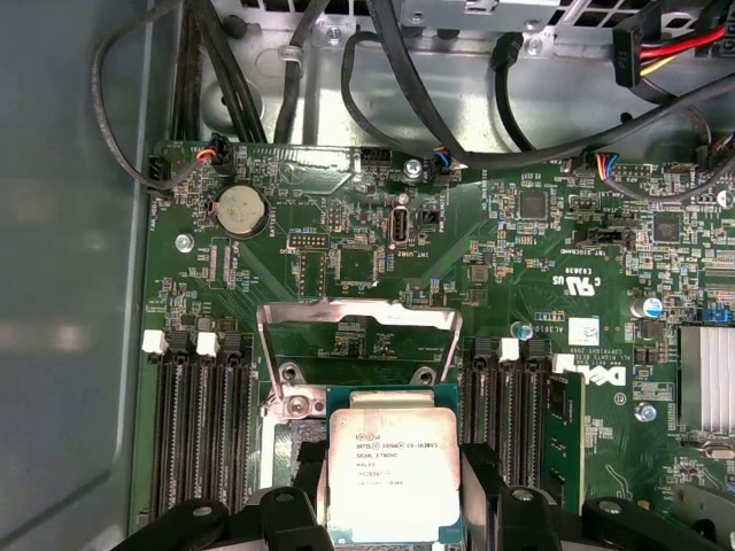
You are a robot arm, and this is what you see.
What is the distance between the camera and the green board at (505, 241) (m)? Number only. 0.192
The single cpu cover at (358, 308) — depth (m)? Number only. 0.190
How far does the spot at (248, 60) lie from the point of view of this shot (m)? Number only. 0.214
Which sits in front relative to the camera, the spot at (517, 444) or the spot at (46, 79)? spot at (46, 79)
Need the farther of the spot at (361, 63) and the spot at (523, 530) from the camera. spot at (361, 63)
